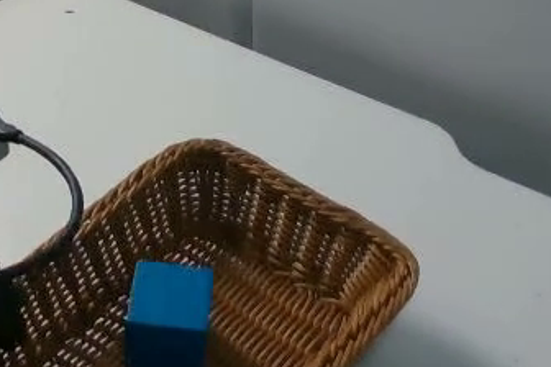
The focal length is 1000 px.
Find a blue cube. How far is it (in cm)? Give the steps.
Pixel: (171, 317)
Edge pixels: (125, 315), (208, 324)
Size in pixels = sqrt((208 - 125)**2 + (324 - 315)**2) = 83 px
Physical size ~ 5.2 cm
Depth = focal length * physical size / size in pixels = 1000 * 5.2 / 83 = 62.7 cm
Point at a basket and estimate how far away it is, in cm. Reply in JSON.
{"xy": [332, 266], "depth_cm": 68.0}
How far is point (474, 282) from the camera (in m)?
0.70
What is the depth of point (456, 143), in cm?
90.2
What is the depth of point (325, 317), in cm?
67.8
